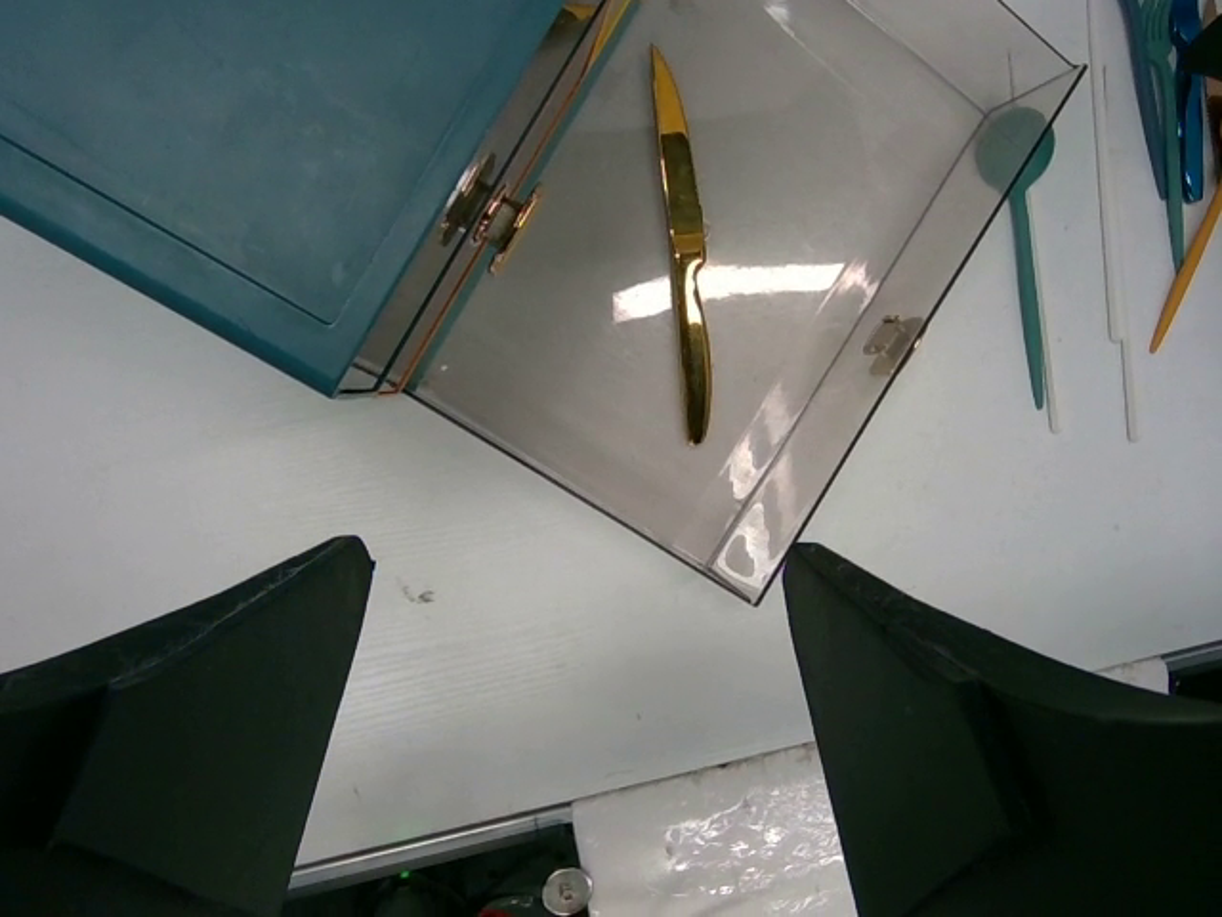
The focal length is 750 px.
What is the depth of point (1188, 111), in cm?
45.8
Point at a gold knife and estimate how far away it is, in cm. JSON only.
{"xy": [686, 251], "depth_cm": 41.2}
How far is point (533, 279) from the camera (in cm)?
40.7
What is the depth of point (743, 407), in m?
0.43
